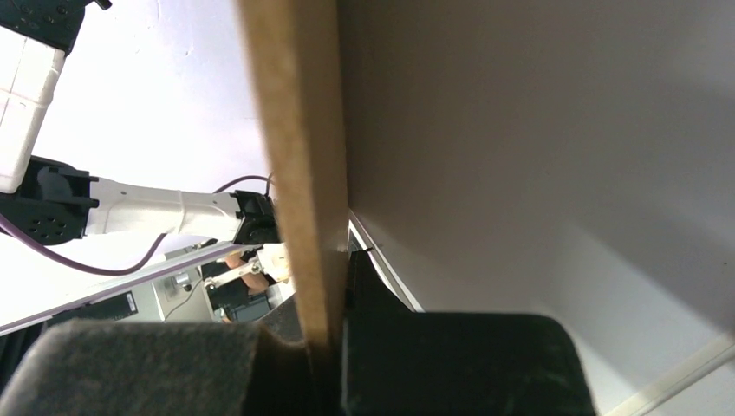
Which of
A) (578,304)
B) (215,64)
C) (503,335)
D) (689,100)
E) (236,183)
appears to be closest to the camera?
(503,335)

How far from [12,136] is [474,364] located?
0.503 meters

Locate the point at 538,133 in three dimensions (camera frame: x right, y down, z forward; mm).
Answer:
(70, -32, 153)

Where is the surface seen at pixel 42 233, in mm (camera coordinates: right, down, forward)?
(-380, 25, 433)

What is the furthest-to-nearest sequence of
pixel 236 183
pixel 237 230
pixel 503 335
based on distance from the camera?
pixel 236 183 > pixel 237 230 > pixel 503 335

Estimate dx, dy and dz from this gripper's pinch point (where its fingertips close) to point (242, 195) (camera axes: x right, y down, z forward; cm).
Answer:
(-19.9, -4.5, 46.8)

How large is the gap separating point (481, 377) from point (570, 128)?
135mm

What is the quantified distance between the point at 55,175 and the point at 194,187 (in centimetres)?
43.2

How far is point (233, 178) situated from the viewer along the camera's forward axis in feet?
2.984

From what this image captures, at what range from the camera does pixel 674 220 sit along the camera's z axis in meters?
0.114

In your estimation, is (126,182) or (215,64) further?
(126,182)

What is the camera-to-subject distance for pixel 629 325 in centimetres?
13.9

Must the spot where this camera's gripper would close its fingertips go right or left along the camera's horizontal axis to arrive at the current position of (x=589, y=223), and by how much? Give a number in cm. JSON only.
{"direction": "right", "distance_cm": 9.3}

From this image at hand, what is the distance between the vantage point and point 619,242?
13.4 cm

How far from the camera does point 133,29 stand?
658mm

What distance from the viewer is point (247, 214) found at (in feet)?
1.950

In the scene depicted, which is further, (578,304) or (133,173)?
(133,173)

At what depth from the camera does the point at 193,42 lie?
708 mm

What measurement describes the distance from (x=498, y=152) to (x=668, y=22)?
8.4cm

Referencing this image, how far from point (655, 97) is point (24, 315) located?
48.87 inches

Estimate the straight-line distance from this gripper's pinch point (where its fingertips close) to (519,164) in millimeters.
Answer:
88

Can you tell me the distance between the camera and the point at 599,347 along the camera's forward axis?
15.6 cm

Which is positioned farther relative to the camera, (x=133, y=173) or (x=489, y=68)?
(x=133, y=173)

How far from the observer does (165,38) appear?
0.686 m

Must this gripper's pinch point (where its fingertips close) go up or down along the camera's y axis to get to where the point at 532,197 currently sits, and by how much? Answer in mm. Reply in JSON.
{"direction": "up", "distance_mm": 24}

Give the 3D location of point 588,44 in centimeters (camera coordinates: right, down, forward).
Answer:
(7.3, -5.6, 12.3)

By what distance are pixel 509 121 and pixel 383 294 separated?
11.1cm
